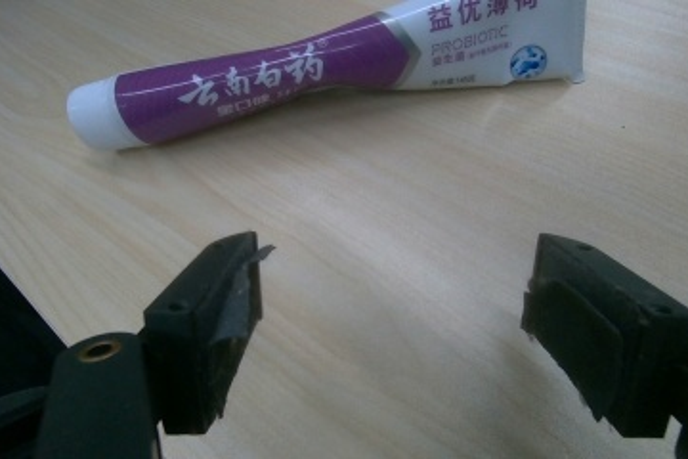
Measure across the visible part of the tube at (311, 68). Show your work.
Physical span ≈ 19.3 cm
Edge pixels: (68, 104), (584, 28)
Span in the image = √((584 − 68)² + (104 − 28)²) = 522 px
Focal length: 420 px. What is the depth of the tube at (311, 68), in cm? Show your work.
Depth = focal length × physical span / span in the image = 420 × 19.3 / 522 = 15.5 cm
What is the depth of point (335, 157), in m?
0.162
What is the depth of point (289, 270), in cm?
14.3
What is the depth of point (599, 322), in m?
0.071
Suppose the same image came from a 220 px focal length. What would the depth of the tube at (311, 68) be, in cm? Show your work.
Depth = focal length × physical span / span in the image = 220 × 19.3 / 522 = 8.1 cm
